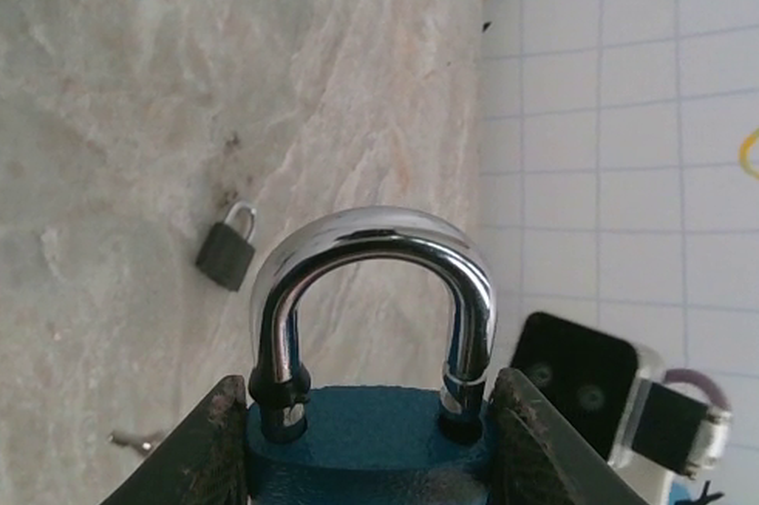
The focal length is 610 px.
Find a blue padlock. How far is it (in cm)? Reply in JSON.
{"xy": [371, 481], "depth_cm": 8.3}
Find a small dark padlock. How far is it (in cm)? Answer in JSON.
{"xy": [224, 258], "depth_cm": 33.8}
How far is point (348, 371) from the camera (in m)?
0.456
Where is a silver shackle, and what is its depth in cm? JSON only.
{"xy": [368, 233], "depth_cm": 8.0}
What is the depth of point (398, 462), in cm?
8.4
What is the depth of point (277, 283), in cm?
8.1
